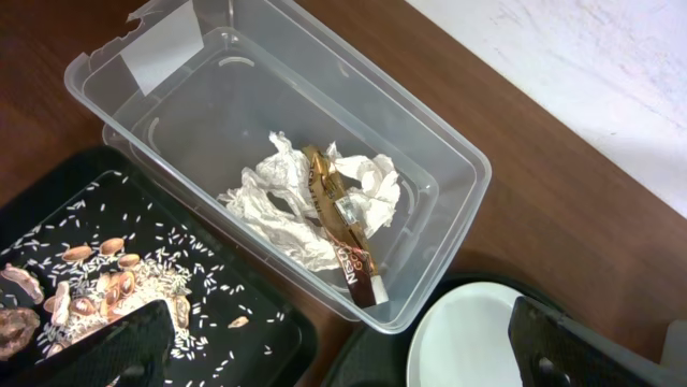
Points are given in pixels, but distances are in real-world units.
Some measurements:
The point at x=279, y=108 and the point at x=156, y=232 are 7 in apart.
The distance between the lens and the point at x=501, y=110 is 19 in.
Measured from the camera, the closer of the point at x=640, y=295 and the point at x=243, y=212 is the point at x=243, y=212.
